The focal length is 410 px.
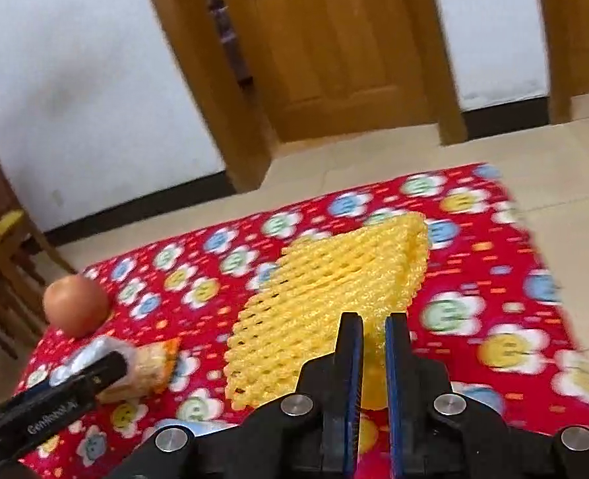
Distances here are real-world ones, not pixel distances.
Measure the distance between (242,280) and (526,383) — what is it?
10.02 inches

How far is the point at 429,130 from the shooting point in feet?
5.201

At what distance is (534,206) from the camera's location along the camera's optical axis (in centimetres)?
103.7

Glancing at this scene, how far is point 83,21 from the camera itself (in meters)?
1.322

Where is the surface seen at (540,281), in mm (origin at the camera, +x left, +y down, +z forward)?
(-165, 31, 239)

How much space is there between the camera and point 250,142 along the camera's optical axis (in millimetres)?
1762

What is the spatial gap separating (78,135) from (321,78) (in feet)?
3.845

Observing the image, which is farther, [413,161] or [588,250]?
[413,161]

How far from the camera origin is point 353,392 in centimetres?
8.6

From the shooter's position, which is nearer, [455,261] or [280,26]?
[455,261]

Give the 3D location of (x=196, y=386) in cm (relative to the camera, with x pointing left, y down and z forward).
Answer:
(7.8, 11.2, 29.4)

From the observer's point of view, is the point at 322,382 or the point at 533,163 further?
the point at 533,163

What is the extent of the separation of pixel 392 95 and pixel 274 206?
0.671 m

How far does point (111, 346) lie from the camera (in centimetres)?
26.0

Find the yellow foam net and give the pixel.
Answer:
[320, 302]

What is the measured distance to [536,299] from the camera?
229 mm

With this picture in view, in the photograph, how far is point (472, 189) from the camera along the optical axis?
13.43 inches

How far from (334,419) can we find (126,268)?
45.4 centimetres
